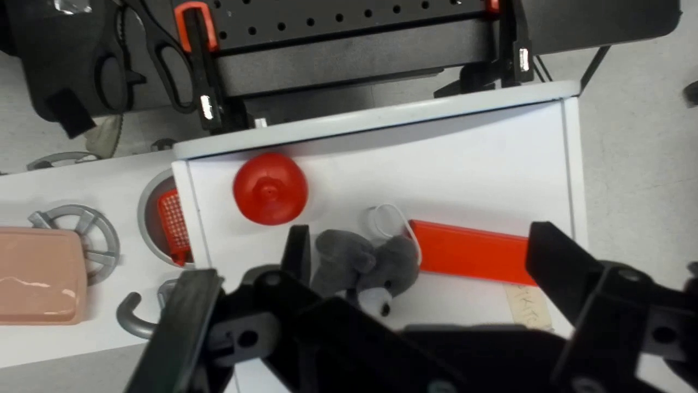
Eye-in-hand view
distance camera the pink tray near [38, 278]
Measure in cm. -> Estimated at 59.4 centimeters.
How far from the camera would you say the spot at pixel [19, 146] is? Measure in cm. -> About 101.4 centimeters from the camera.
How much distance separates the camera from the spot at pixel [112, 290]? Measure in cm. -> Depth: 62.7 centimeters.
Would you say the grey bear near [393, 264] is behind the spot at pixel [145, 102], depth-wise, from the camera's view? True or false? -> false
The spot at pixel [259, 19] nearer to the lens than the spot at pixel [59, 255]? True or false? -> true
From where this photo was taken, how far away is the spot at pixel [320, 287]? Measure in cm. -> Its depth is about 24.3 centimeters.
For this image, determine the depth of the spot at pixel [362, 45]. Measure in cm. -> 35.5 centimeters from the camera.
